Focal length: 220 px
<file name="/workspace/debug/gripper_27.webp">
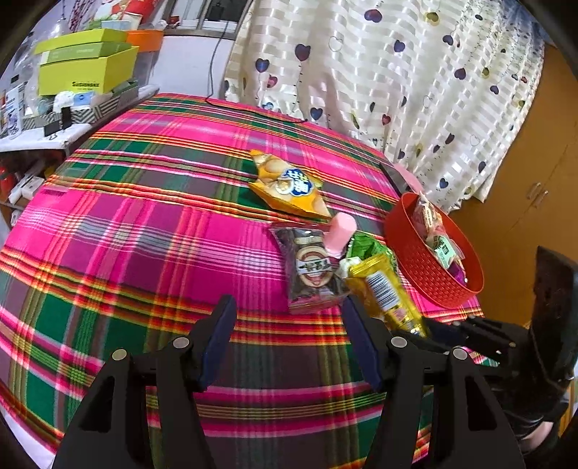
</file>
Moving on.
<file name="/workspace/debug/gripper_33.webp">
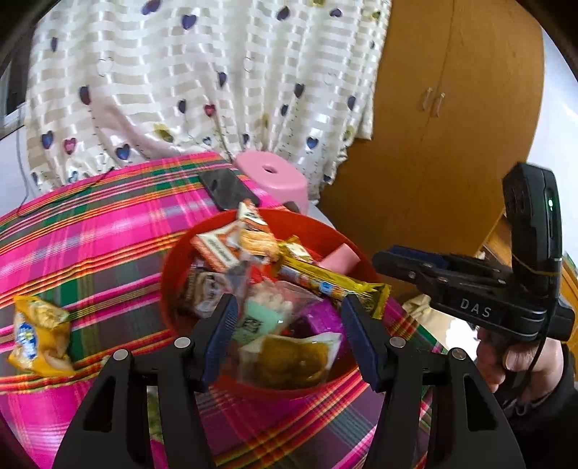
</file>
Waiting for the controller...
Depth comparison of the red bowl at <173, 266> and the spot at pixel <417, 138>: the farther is the spot at pixel <417, 138>.
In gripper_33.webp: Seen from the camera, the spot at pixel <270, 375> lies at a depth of 5.3 inches.
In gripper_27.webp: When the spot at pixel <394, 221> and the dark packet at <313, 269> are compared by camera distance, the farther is the spot at pixel <394, 221>.
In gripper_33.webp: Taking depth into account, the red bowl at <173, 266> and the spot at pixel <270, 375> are 5.3 inches apart.
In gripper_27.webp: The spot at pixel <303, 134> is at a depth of 20.2 inches.
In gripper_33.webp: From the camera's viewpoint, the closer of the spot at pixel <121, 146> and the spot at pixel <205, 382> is the spot at pixel <205, 382>.
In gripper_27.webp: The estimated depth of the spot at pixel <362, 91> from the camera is 23.2 inches.
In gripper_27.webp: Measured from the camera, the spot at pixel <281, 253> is 9.1 inches away.
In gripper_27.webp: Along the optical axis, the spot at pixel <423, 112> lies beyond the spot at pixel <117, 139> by 14.3 inches.
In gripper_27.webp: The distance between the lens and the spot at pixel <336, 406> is 5.6 inches.
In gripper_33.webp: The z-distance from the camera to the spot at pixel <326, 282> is 8.0 inches.
